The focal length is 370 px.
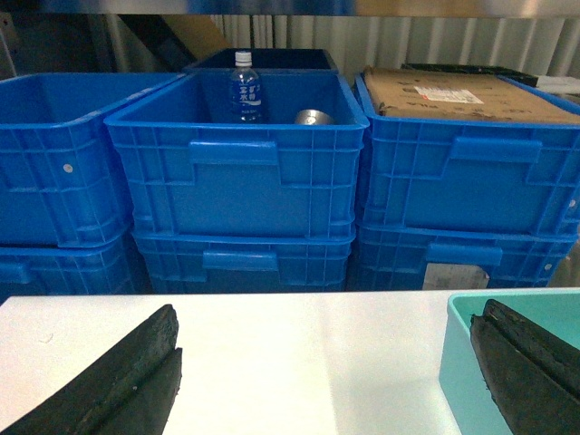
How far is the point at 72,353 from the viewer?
40.5 cm

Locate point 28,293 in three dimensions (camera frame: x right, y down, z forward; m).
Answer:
(-0.385, 0.095, 0.521)

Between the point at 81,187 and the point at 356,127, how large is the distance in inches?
13.17

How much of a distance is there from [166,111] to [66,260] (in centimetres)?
27.4

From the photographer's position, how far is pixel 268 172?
45.2 centimetres

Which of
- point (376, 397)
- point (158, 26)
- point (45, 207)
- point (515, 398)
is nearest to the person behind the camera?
point (515, 398)

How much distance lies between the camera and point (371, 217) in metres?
0.530

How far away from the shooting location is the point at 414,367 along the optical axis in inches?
15.37

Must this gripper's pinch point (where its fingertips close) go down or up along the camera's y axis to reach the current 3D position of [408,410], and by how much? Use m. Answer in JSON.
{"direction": "down", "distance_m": 0.153}

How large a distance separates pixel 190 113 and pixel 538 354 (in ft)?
2.437

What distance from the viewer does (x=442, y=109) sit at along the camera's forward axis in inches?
21.39

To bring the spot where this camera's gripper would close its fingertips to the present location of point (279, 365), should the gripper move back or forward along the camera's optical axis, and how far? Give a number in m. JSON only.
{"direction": "forward", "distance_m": 0.293}

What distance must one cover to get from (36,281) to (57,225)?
10.8 cm

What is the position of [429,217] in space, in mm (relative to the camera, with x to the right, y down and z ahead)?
(187, -14, 522)

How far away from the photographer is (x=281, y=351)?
1.344 feet

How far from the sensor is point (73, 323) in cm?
44.1

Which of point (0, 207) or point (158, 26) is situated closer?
point (0, 207)

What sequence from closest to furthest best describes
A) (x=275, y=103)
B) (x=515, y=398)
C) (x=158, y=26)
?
(x=515, y=398), (x=275, y=103), (x=158, y=26)

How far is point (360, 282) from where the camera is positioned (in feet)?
1.953

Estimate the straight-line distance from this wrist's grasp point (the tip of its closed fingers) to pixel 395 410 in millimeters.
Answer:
304

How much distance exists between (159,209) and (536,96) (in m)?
0.654

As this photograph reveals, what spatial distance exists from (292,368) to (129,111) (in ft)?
1.238

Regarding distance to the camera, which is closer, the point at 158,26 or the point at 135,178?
the point at 135,178

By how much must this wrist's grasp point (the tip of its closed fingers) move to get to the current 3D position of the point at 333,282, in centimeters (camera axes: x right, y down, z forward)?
(4.3, 6.0, 44.5)

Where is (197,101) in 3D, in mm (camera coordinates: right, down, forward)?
(-210, -263, 761)

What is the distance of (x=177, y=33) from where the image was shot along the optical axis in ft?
3.791

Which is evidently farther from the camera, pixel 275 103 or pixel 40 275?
pixel 275 103
